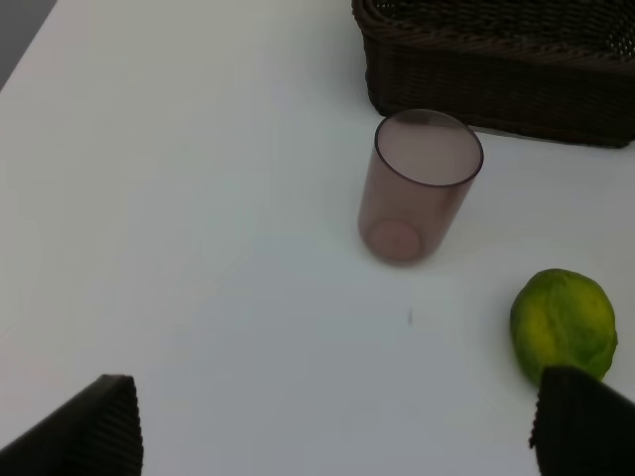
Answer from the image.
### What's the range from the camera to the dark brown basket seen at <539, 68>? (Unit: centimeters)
45.9 centimeters.

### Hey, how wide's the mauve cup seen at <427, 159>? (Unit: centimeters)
6.1 centimeters.

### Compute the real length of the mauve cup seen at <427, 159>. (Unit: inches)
4.2 inches.

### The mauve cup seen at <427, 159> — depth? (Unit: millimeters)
405 millimeters.

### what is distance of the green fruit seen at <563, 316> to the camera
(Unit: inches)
14.2 inches.

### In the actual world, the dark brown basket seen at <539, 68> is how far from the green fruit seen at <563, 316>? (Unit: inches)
7.9 inches.

